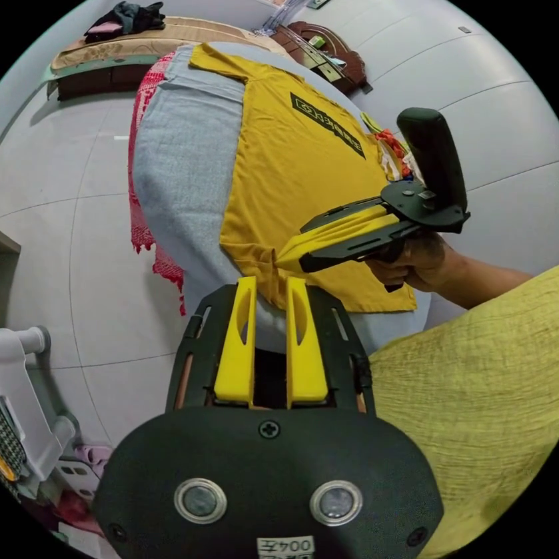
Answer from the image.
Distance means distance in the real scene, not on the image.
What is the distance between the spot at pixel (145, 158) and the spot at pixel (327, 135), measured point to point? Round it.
That's roughly 45 centimetres.
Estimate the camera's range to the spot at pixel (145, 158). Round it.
Somewhere near 16 centimetres.
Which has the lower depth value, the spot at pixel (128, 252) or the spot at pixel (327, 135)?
The spot at pixel (327, 135) is nearer.
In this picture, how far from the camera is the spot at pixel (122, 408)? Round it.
Roughly 58 centimetres.
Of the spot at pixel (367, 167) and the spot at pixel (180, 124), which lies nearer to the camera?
The closer one is the spot at pixel (180, 124).
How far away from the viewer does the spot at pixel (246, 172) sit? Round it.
It's 23 centimetres away.
